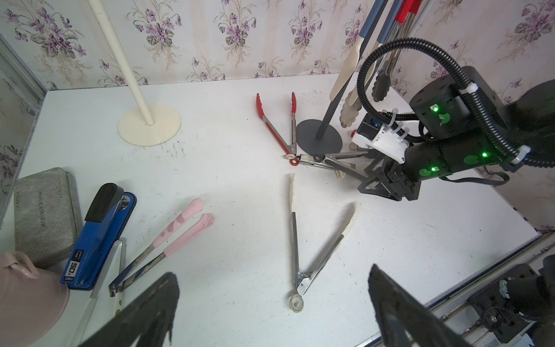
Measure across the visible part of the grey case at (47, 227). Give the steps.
Real size ≈ 16.5 cm
Edge pixels: (46, 170), (49, 266)
Apparent size = √((49 − 46)² + (266 − 170)²) = 96 px
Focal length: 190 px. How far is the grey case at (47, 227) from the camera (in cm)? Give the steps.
Depth = focal length × real size / apparent size = 190 × 16.5 / 96 = 32.7 cm
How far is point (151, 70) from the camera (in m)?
0.571
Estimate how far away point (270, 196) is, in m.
0.433
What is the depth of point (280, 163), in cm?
48.8
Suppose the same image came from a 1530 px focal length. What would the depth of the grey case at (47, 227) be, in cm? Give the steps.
Depth = focal length × real size / apparent size = 1530 × 16.5 / 96 = 263.0 cm
